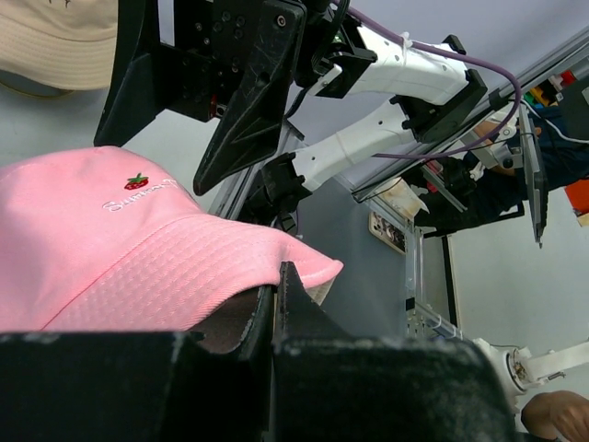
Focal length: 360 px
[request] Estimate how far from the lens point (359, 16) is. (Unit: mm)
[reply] about 381 millimeters
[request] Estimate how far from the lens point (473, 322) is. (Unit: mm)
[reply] about 2927 millimeters
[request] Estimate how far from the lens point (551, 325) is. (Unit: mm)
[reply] about 2411 millimeters
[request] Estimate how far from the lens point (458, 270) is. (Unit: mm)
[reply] about 3263 millimeters
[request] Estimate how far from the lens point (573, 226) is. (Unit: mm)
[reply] about 2546 millimeters
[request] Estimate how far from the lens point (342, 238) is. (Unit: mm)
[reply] about 867 millimeters
